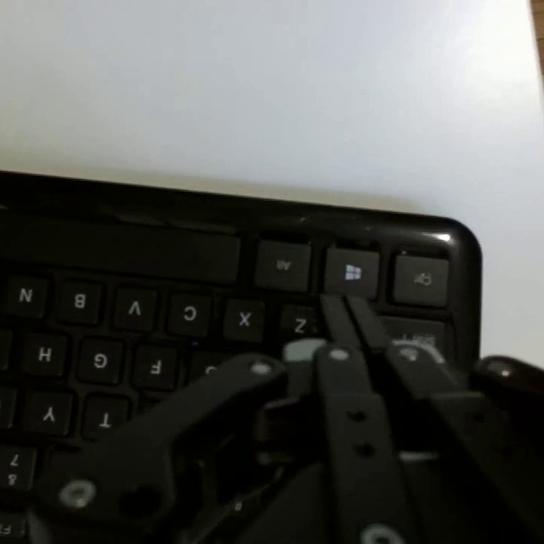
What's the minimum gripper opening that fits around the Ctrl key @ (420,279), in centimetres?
Roughly 1.9 cm.
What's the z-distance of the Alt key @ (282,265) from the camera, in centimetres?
Roughly 19.0 cm.
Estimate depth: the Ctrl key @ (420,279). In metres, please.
Roughly 0.188 m.
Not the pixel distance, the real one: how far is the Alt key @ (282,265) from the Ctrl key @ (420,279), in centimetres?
Roughly 4.7 cm.
